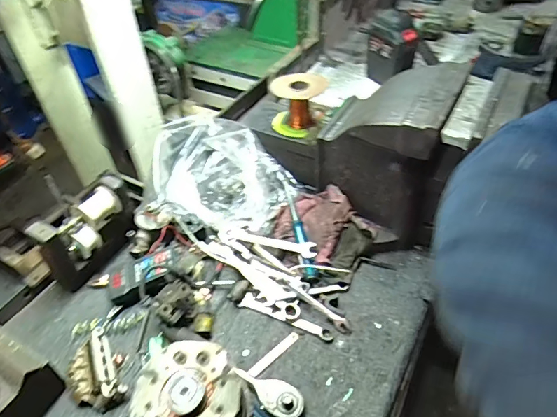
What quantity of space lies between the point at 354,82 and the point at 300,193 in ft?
1.76

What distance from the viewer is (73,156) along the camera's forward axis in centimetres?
116.5

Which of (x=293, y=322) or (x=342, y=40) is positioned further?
(x=342, y=40)

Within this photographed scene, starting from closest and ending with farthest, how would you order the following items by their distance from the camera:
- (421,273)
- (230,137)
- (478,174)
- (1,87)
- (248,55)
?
(478,174)
(421,273)
(230,137)
(248,55)
(1,87)

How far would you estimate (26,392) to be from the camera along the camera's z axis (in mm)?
519

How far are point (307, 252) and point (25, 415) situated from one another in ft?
1.48

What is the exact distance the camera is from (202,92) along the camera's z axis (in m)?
1.51

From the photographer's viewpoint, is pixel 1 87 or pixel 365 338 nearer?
pixel 365 338

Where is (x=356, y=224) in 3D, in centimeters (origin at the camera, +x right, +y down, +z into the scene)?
(13.5, 2.9, 72.6)

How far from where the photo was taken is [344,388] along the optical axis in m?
0.58

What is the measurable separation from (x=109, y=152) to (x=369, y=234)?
2.908 ft

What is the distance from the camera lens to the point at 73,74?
1.07 metres

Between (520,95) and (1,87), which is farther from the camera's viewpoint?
(1,87)

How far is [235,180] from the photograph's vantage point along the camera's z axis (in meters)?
0.78

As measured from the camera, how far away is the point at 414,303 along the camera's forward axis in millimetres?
665

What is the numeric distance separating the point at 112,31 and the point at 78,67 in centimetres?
32.2

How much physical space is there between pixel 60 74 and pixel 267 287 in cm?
79.4

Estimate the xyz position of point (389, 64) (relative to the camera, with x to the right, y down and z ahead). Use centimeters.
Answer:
(27.6, -35.9, 104.6)

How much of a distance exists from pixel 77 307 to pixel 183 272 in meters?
0.19

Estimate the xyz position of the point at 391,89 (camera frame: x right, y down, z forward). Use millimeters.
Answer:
(172, -181, 641)

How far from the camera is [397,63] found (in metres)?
1.05

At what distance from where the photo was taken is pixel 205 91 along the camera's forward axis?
1.50m

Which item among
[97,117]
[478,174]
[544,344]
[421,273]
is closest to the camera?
[544,344]
